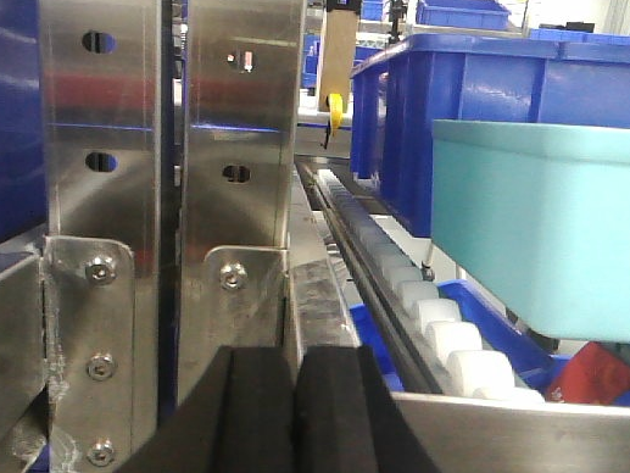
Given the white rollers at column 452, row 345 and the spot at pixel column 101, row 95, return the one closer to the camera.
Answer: The spot at pixel column 101, row 95 is in front.
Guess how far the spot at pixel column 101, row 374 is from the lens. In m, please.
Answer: Depth: 0.287 m.
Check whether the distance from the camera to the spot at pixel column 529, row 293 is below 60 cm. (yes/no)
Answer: Yes.
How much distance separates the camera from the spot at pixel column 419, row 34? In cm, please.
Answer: Maybe 49.2 cm.
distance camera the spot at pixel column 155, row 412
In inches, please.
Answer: Its depth is about 11.8 in.
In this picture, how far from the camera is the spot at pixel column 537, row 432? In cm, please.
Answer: Estimated at 17.5 cm.
